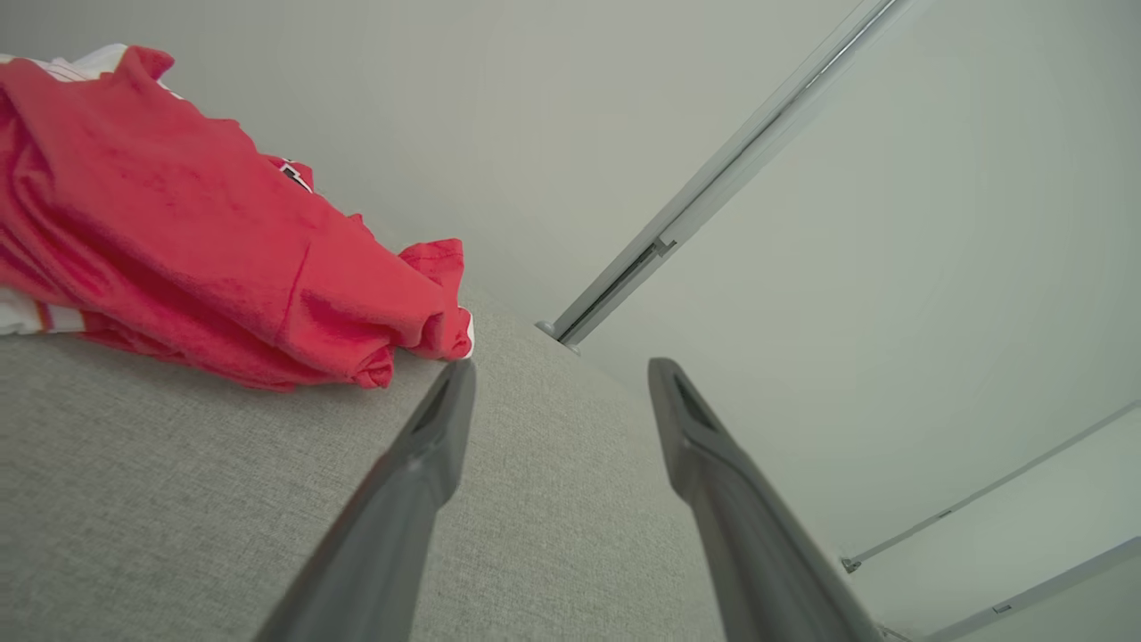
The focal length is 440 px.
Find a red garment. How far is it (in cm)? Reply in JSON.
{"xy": [239, 283], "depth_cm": 16.2}
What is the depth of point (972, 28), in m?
0.570
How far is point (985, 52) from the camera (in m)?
0.584
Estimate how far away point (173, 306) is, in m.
0.161
